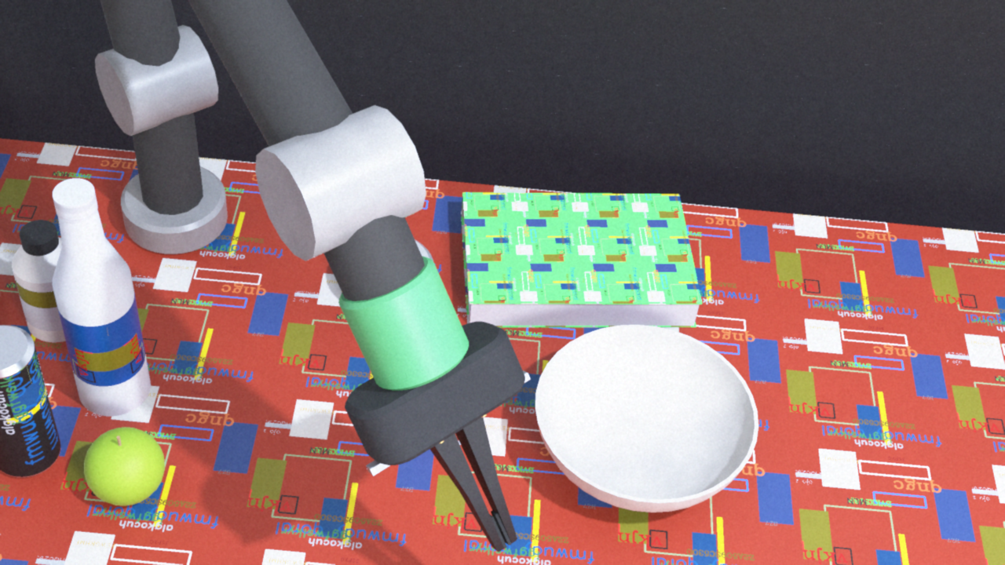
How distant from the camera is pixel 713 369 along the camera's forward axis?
1209 millimetres

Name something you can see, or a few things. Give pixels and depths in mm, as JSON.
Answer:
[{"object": "bowl", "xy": [645, 417], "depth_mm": 1223}, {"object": "bottle", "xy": [97, 308], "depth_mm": 1093}]

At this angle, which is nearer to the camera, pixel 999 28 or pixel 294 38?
pixel 294 38

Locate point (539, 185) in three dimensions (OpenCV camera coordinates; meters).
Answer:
(0.043, -0.115, 1.676)

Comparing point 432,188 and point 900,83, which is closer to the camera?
point 432,188

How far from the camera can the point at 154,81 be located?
3.905ft

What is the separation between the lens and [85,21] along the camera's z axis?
1.543m

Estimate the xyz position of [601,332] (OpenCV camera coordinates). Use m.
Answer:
(0.084, 0.043, 1.211)

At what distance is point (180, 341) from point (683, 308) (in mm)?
452

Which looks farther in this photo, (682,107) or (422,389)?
(682,107)

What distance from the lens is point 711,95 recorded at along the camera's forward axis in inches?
61.44

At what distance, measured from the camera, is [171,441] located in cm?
117.7

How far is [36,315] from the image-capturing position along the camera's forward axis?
3.990 ft

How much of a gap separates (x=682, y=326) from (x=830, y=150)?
414mm

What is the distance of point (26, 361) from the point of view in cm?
105.8

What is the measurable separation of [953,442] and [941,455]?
0.020 m

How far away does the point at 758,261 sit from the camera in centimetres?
136.8

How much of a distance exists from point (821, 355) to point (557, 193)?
0.293m
